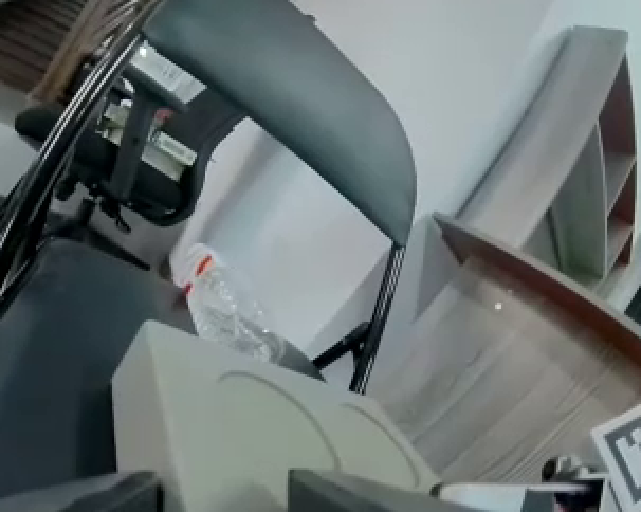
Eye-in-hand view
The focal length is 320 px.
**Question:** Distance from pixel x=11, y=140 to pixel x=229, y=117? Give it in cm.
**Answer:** Roughly 89.7 cm in a straight line.

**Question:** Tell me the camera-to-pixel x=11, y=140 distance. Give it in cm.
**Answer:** 84.7 cm from the camera.

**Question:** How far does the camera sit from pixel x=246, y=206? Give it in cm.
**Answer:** Depth: 104.8 cm.

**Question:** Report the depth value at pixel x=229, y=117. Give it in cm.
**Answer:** 84.2 cm, roughly.

